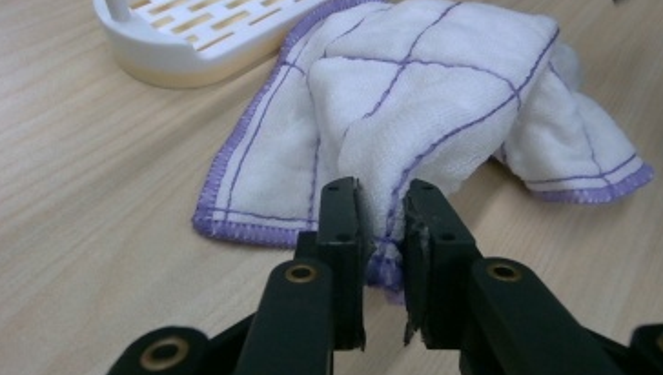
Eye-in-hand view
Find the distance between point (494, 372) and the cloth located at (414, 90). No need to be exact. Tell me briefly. Approximately 3 inches.
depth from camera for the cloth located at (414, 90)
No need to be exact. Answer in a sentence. The cloth located at (414, 90) sits about 5 inches away.
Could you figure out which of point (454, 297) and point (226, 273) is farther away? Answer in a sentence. It would be point (226, 273).
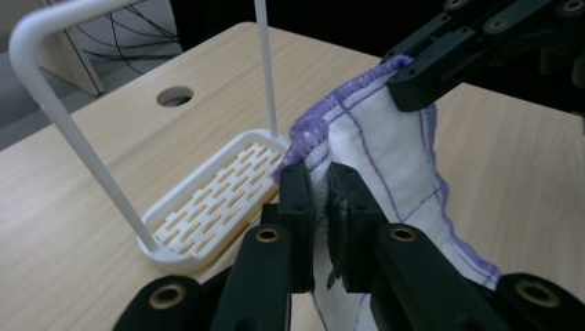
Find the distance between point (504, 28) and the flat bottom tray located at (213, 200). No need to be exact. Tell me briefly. Approximately 9 inches.
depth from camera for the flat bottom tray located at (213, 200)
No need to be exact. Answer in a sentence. The flat bottom tray located at (213, 200) sits about 11 inches away.
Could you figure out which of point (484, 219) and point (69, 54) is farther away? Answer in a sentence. It would be point (69, 54).
